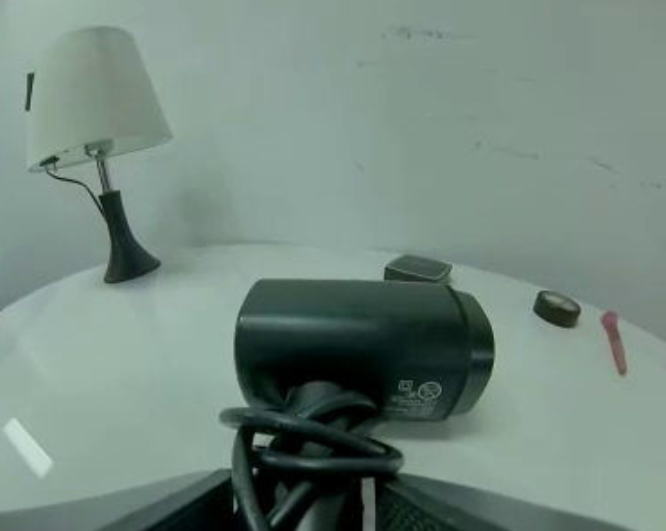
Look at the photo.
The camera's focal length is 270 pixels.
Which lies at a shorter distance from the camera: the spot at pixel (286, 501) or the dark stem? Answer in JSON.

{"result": "spot at pixel (286, 501)"}

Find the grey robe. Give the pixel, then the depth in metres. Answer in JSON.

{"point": null, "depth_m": null}

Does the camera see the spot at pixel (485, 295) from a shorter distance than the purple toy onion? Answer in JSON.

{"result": null}

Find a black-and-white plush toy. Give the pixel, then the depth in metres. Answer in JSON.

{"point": null, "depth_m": null}

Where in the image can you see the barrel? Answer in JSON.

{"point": [365, 348]}

